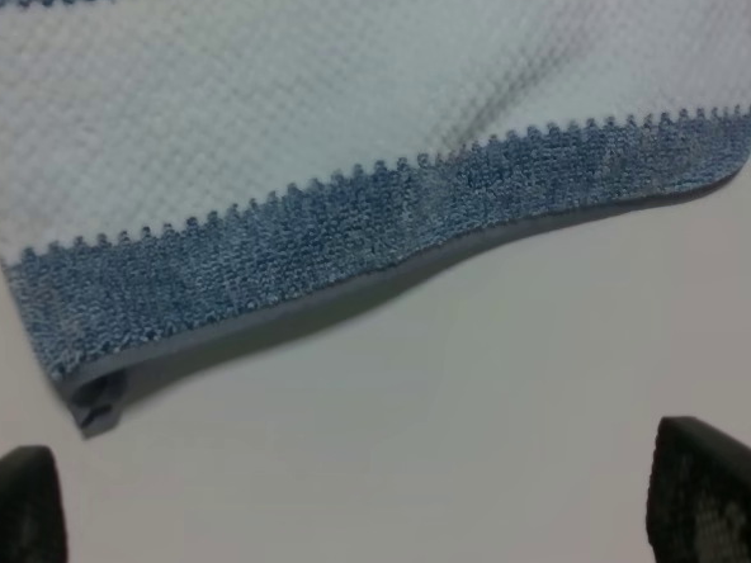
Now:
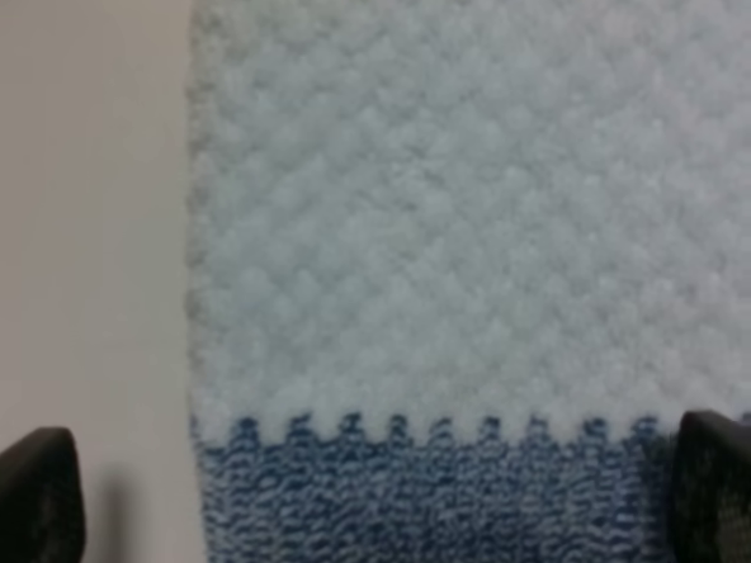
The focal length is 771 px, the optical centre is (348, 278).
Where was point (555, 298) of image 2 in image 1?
[157, 170]
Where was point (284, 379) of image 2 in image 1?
[41, 229]
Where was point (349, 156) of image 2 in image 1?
[48, 125]
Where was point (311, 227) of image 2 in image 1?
[37, 159]
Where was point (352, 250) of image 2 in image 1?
[59, 166]
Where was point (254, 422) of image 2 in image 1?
[31, 248]
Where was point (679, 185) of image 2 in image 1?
[194, 113]
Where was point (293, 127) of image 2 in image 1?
[18, 117]
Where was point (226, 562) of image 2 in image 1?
[33, 317]
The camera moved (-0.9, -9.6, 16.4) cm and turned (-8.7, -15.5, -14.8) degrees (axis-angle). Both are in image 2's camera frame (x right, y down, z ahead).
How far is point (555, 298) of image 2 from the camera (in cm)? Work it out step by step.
Match in image 1: (157, 170)
Lens distortion: small
With the camera's turn undone = (157, 170) rotated by (8.7, 15.5, 14.8) degrees = (414, 32)
Shift in y = 32 − 298 = -266 px
Pixels from centre = 32 − 278 = -246 px
Depth = (focal length × move down − pixels from centre × move ahead) ÷ shift = (771 × (-9.6) − (-246) × 16.4) ÷ (-266) = (-7401.6 − (-4034.4)) ÷ (-266) = -3367.2 ÷ (-266) = 12.7 cm
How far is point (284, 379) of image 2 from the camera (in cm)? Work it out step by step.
Match in image 1: (41, 229)
Lens distortion: small
With the camera's turn undone = (41, 229) rotated by (8.7, 15.5, 14.8) degrees = (293, 68)
Shift in y = 68 − 379 = -311 px
Pixels from centre = 68 − 278 = -210 px
Depth = (focal length × move down − pixels from centre × move ahead) ÷ shift = (771 × (-9.6) − (-210) × 16.4) ÷ (-311) = (-7401.6 − (-3444)) ÷ (-311) = -3957.6 ÷ (-311) = 12.7 cm
